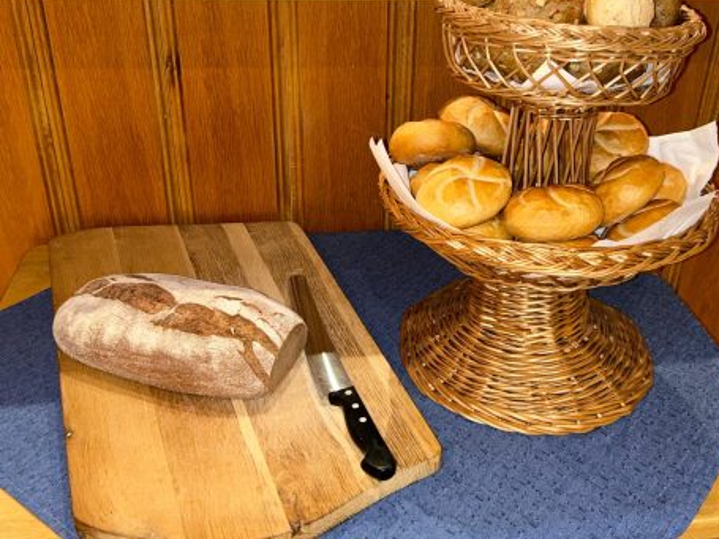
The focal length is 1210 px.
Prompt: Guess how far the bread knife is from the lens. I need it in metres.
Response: 1.32m

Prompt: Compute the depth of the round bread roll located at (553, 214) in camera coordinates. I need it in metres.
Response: 1.19m

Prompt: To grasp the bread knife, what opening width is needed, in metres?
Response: 0.03m

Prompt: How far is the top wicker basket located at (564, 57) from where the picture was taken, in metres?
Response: 1.12m

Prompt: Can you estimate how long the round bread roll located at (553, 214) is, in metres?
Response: 0.10m

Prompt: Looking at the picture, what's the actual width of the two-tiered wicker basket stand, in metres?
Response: 0.33m

